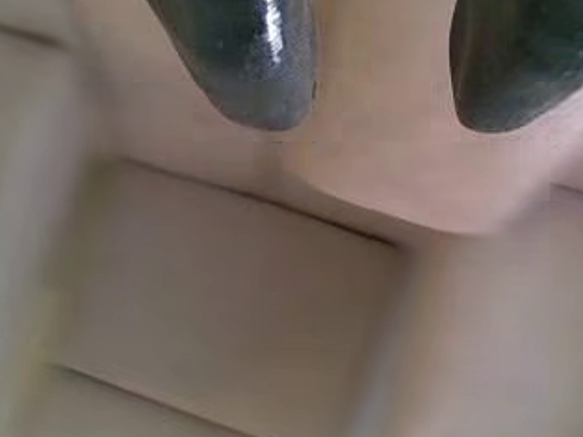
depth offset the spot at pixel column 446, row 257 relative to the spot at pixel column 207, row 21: 94 cm
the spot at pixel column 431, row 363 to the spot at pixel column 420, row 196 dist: 26 cm
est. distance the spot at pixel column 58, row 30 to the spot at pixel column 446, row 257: 62 cm
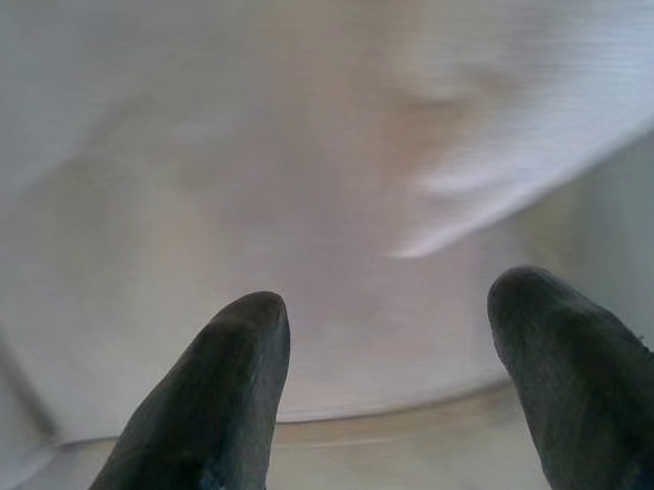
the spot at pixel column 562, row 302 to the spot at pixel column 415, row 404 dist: 24 cm
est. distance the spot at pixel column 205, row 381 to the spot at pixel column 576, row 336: 5 cm
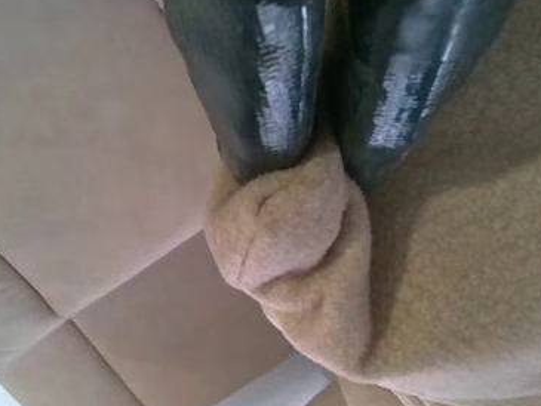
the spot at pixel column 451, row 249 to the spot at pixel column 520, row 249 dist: 1 cm
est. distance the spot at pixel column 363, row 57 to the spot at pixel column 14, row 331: 97 cm
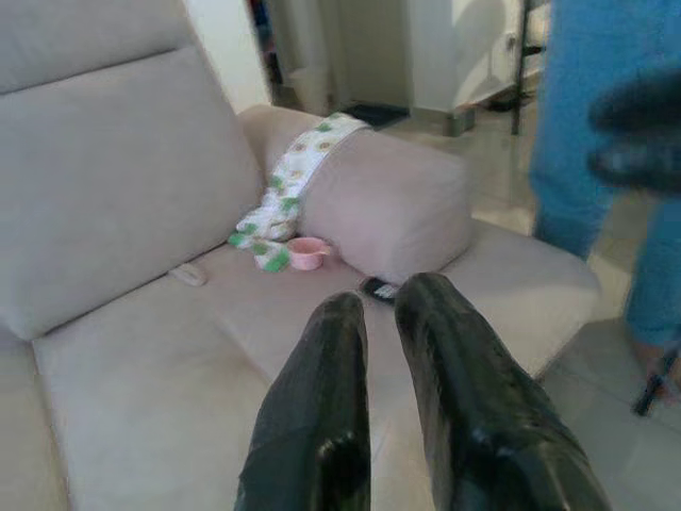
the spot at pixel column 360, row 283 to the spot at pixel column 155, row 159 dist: 49 cm
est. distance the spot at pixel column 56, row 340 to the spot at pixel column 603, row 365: 121 cm
